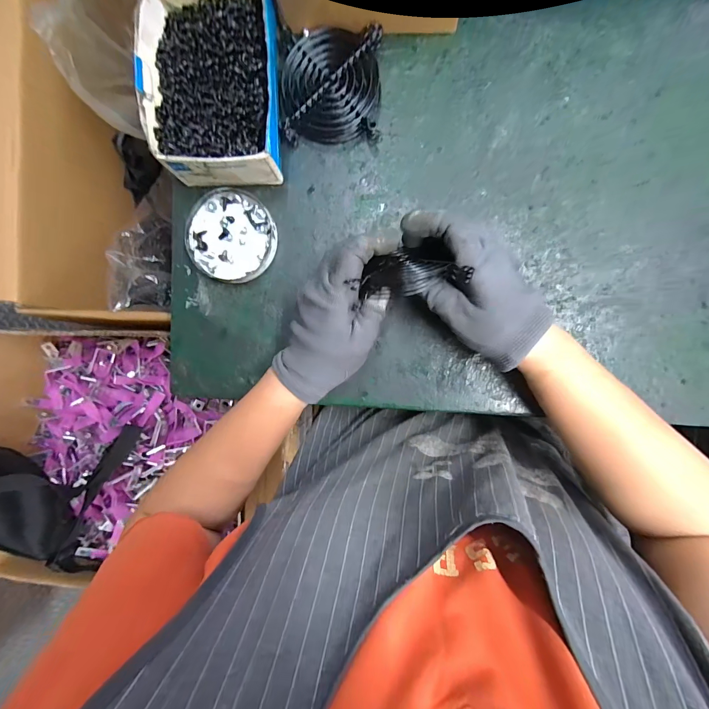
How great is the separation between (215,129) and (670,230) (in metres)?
0.42

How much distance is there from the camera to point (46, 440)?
1.820 ft

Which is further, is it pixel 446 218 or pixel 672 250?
pixel 672 250

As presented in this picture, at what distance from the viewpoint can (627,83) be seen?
301 millimetres

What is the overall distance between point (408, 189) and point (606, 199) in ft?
0.58

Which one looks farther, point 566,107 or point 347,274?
point 566,107

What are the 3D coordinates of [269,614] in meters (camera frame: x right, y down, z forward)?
(-0.045, 0.136, 0.178)

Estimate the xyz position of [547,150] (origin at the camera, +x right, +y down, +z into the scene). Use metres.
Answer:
(0.176, -0.186, 0.310)

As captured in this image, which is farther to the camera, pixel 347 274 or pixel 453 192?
pixel 453 192

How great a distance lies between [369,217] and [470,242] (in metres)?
0.12

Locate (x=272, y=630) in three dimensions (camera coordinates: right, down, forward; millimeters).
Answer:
(-41, 139, 171)

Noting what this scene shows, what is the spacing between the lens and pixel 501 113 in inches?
12.29

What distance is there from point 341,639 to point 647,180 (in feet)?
1.37

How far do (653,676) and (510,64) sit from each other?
1.436 feet

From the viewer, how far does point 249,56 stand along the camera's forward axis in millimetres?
308

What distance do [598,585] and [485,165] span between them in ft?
1.08

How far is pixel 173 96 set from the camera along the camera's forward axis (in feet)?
1.05

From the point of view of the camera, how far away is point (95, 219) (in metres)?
0.60

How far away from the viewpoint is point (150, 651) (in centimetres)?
16.7

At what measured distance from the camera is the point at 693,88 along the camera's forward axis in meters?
0.29

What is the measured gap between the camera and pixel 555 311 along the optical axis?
0.32 meters
